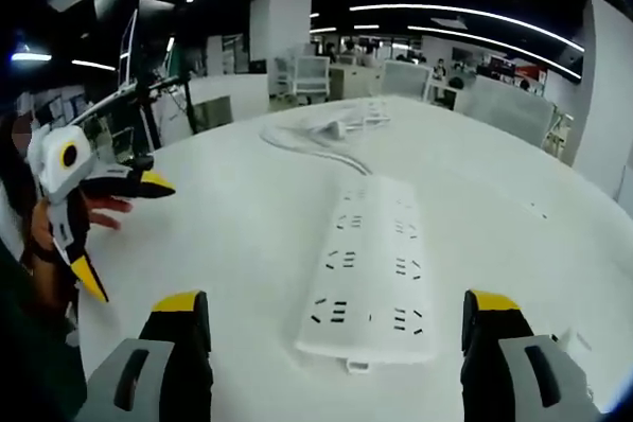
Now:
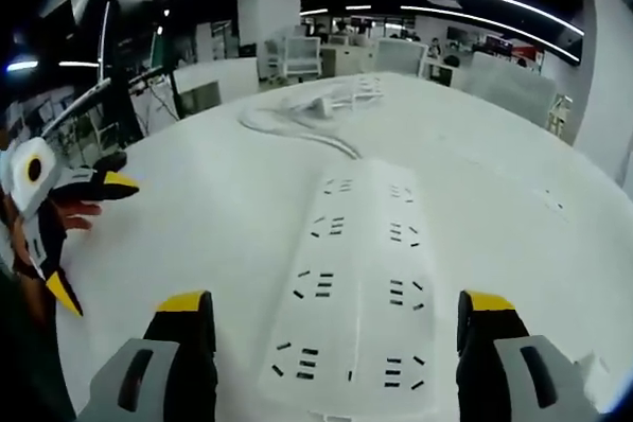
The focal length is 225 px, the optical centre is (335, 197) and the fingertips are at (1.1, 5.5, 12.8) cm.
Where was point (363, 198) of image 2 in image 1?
[373, 211]
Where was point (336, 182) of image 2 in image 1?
[349, 196]
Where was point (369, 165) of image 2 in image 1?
[378, 181]
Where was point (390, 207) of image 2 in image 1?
[395, 219]
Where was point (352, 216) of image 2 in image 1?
[363, 227]
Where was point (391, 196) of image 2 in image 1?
[396, 209]
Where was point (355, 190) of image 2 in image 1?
[366, 203]
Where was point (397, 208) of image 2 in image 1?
[400, 219]
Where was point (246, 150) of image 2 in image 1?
[272, 164]
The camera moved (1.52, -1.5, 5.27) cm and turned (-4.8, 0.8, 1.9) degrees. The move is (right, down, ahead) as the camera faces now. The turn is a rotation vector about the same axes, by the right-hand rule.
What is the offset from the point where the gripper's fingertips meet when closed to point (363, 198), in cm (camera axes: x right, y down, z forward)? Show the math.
Match in image 1: (373, 211)
Lens distortion: small
With the camera's turn undone = (373, 211) rotated by (4.8, -0.8, -1.9) degrees = (370, 191)
Disparity in x = 370 − 363 = 7 px, too small to triangulate
Depth ≈ 17.5 cm
Right of the camera = (x − centre x) × depth ÷ focal length = (363 − 335) × 17.5 ÷ 225 = 2.2 cm
Down from the camera = (y − centre y) × depth ÷ focal length = (198 − 197) × 17.5 ÷ 225 = 0.1 cm
From the fingertips = (right, down, depth) − fingertips = (2.2, 0.1, 17.5) − (1.1, 5.5, 12.8) = (1.1, -5.4, 4.7) cm
Between the fingers? no
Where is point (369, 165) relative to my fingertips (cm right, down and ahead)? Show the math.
Match in image 1: (378, 181)
Lens distortion: small
With the camera's turn undone = (378, 181) rotated by (4.8, -0.8, -1.9) degrees = (374, 161)
Disparity in x = 374 − 369 = 5 px, too small to triangulate
Depth ≈ 21.7 cm
Right of the camera = (x − centre x) × depth ÷ focal length = (369 − 335) × 21.7 ÷ 225 = 3.3 cm
Down from the camera = (y − centre y) × depth ÷ focal length = (165 − 197) × 21.7 ÷ 225 = -3.1 cm
From the fingertips = (right, down, depth) − fingertips = (3.3, -3.1, 21.7) − (1.1, 5.5, 12.8) = (2.2, -8.6, 8.9) cm
Between the fingers? no
